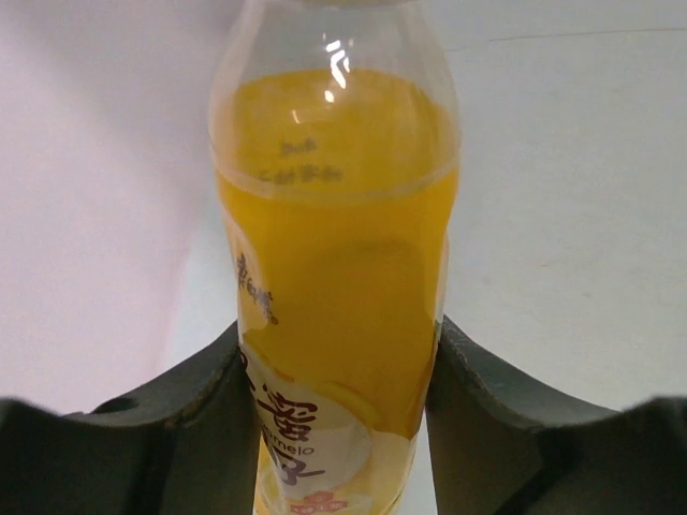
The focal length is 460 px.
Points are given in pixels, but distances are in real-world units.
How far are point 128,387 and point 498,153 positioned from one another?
0.676 m

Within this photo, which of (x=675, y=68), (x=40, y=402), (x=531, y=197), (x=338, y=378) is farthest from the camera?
(x=40, y=402)

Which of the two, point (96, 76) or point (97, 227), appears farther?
point (97, 227)

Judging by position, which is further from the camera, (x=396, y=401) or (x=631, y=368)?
(x=631, y=368)

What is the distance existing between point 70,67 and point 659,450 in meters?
0.659

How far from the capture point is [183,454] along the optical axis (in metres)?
0.066

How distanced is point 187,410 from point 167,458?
10 millimetres

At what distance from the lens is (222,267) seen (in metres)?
0.590

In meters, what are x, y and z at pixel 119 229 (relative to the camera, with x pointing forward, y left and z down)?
(0.639, 0.306, -0.039)

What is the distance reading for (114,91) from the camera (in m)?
0.577

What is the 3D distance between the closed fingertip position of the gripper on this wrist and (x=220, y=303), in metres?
0.467

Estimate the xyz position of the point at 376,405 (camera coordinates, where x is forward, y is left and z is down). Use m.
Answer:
(0.101, -0.007, 0.032)

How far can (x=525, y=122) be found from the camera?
275 mm

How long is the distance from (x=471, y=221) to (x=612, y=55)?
0.119m

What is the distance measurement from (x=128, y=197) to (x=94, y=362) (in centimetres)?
25.2

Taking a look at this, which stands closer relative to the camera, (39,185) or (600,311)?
(600,311)

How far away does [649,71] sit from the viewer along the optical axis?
223 mm

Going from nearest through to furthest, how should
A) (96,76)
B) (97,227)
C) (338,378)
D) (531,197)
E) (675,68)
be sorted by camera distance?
1. (338,378)
2. (675,68)
3. (531,197)
4. (96,76)
5. (97,227)

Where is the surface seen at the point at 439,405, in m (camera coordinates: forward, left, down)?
(0.109, -0.023, 0.035)

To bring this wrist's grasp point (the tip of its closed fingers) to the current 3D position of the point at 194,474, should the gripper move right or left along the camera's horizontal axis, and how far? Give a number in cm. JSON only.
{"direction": "left", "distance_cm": 2.5}

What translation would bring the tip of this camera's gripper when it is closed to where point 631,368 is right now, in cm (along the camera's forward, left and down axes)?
(6.9, -13.8, 3.6)

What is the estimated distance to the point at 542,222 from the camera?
0.261m

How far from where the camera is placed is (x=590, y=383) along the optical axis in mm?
232

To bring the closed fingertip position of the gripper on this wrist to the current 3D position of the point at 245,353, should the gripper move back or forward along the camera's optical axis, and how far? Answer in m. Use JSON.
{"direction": "back", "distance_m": 0.049}

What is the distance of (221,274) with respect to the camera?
592 millimetres

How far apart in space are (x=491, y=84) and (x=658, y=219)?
0.136 metres

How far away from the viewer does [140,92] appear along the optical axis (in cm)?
59.2
